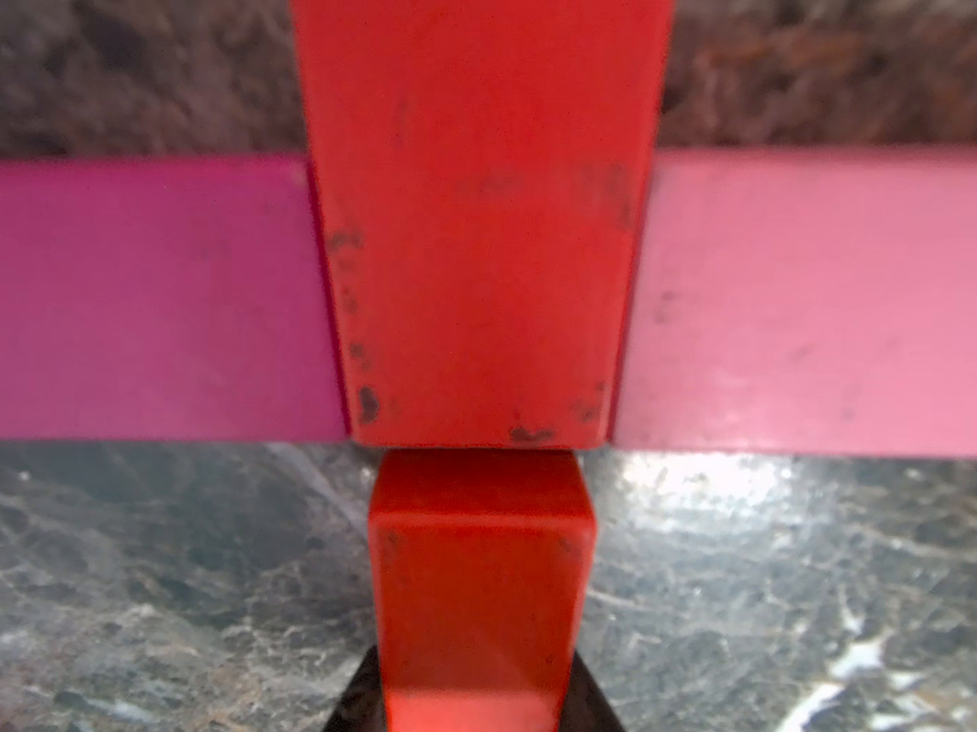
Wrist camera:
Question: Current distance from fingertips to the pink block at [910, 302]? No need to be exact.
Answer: Estimated at 9 centimetres.

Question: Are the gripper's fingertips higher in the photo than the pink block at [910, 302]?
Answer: No.

